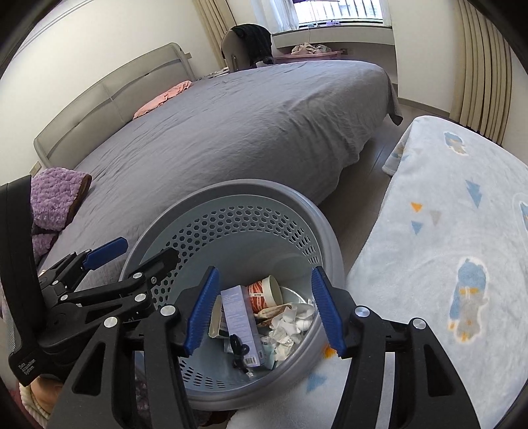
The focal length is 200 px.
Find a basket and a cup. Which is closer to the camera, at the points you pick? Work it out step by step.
Basket: pixel (251, 228), depth ≈ 31.4 cm
Cup: pixel (264, 292), depth ≈ 35.9 cm
Comparison: 31.4 < 35.9
Closer to the camera: basket
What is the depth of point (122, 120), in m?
1.449
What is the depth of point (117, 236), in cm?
26.9
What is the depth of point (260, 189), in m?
0.248
